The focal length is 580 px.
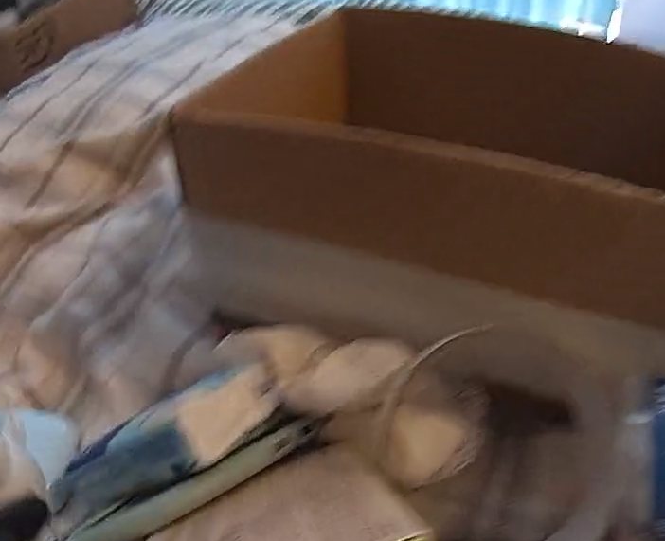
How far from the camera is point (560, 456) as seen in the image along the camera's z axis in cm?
19.8

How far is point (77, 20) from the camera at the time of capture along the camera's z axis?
59.6cm

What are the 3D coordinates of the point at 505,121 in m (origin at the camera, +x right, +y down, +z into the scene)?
(0.101, -0.092, 0.332)

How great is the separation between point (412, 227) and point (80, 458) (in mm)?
141

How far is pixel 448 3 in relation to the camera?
86.63 inches

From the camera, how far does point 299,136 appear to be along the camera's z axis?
0.591 ft

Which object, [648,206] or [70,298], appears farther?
[70,298]

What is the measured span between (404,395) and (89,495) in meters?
0.116

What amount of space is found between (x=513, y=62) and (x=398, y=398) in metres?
0.217

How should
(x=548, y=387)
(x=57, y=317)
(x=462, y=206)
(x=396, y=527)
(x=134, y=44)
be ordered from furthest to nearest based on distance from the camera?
(x=134, y=44), (x=57, y=317), (x=548, y=387), (x=462, y=206), (x=396, y=527)

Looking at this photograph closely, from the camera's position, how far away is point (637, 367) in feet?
0.592

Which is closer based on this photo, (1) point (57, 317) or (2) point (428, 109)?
(1) point (57, 317)

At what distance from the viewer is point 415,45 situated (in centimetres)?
32.3

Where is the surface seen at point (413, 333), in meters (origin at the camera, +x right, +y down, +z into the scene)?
(0.029, 0.022, 0.207)

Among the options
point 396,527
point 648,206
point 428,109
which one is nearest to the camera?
point 396,527

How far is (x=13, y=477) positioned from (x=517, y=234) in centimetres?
18.0

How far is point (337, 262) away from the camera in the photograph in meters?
0.202

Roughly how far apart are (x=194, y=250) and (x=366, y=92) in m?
0.178

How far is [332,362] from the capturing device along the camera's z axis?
20.0 cm

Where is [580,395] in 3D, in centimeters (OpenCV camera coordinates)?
(9.1, 4.2, 19.6)

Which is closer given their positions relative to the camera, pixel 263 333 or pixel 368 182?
pixel 368 182

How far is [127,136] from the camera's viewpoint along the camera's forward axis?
1.223 ft

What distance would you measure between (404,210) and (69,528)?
0.498 ft
